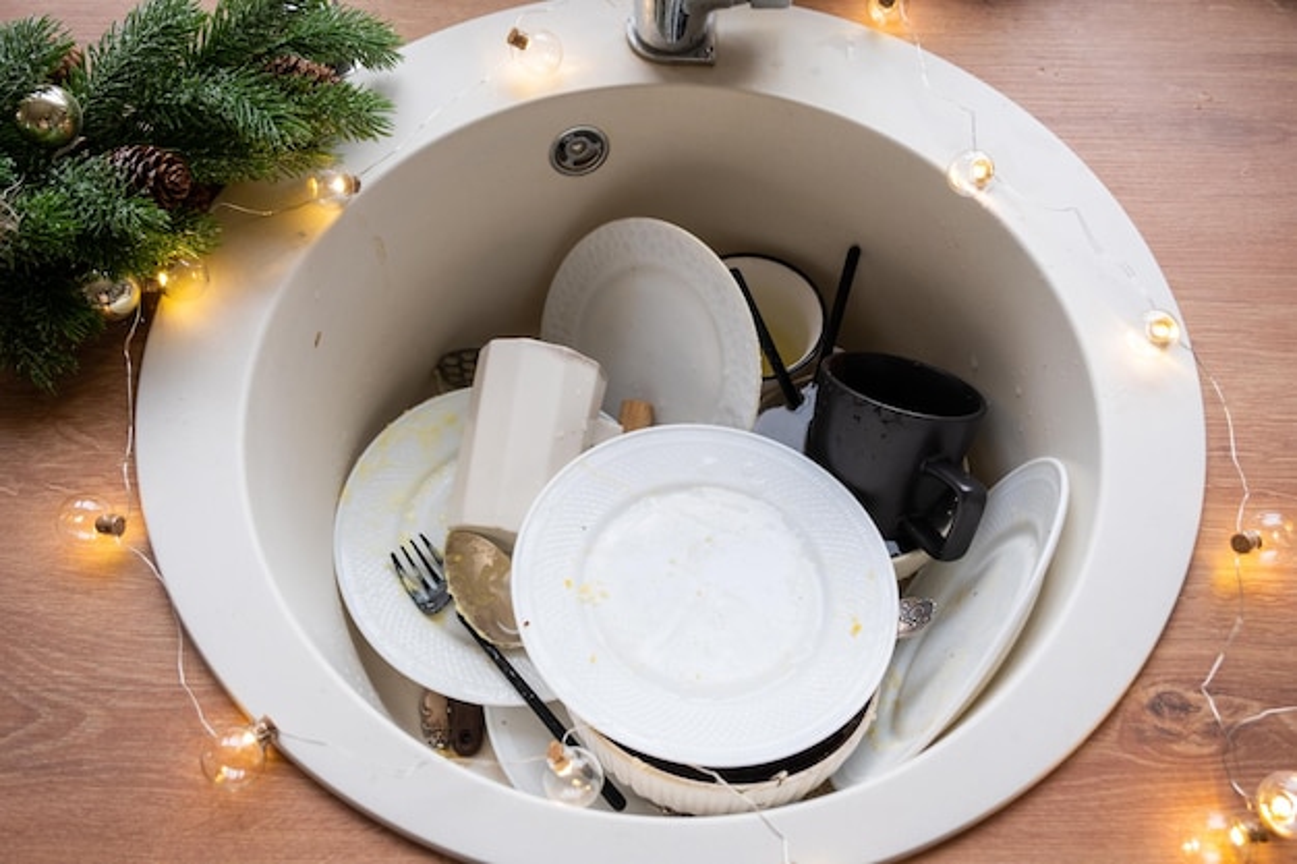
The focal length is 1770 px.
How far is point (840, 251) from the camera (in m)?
1.11
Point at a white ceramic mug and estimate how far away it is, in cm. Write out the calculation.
Location: (523, 429)
Edge pixels: (471, 529), (564, 347)
Span in pixels = √((564 - 471)² + (529 - 347)²) = 204 px
Actual span ≈ 11.5 cm
Depth = focal length · actual span / span in pixels = 1770 · 11.5 / 204 = 99.8 cm
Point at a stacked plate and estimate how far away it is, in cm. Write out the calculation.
Location: (705, 612)
Edge pixels: (572, 463), (838, 761)
Span in pixels = √((838 - 572)² + (761 - 463)²) = 399 px
Actual span ≈ 21.3 cm
Depth = focal length · actual span / span in pixels = 1770 · 21.3 / 399 = 94.5 cm
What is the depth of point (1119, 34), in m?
1.02
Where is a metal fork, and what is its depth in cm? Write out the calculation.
Location: (438, 599)
Edge pixels: (400, 548), (624, 809)
Span in pixels = √((624 - 400)² + (809 - 548)²) = 344 px
Actual span ≈ 19.5 cm
Depth = focal length · actual span / span in pixels = 1770 · 19.5 / 344 = 100.3 cm
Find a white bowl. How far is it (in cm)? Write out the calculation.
Location: (717, 790)
Edge pixels: (612, 778), (854, 751)
Span in pixels = √((854 - 612)² + (778 - 751)²) = 244 px
Actual span ≈ 12.2 cm
Depth = focal length · actual span / span in pixels = 1770 · 12.2 / 244 = 88.5 cm
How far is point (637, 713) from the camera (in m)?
0.90
